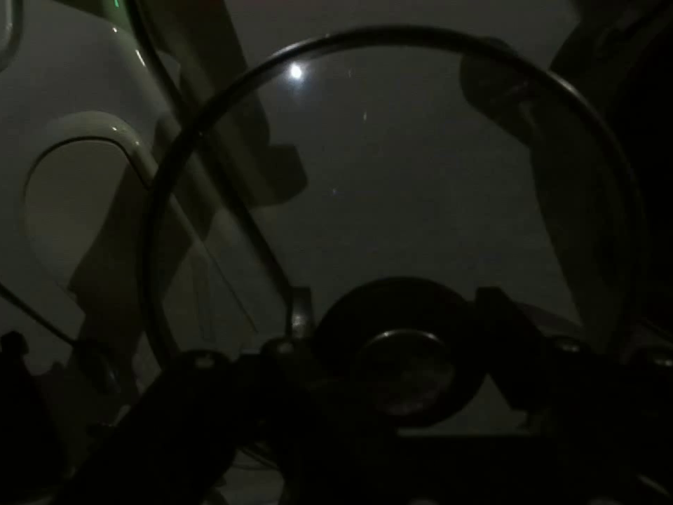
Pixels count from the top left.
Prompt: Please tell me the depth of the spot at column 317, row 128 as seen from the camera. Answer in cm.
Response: 34.1 cm or so.

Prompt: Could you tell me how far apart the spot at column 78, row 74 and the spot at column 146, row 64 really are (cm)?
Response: Roughly 5.0 cm.

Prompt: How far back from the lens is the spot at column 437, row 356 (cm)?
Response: Looks like 14.7 cm.

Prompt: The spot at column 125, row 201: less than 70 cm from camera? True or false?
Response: True

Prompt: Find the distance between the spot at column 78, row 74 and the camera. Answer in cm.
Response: I'd estimate 33.9 cm.

